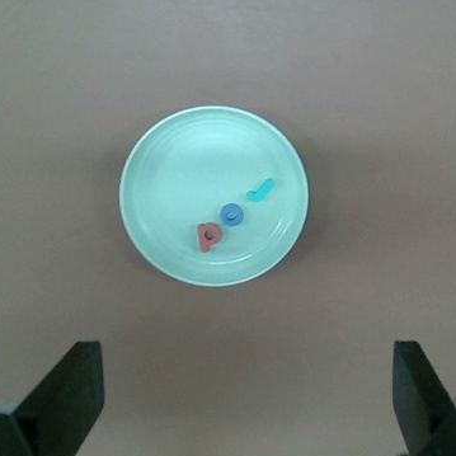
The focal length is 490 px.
The alignment correction needed for the green plate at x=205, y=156 in the end effector's frame is 7 cm to the left and 4 cm up.
The approach-axis offset between the TCP and the green plate is 37 cm.
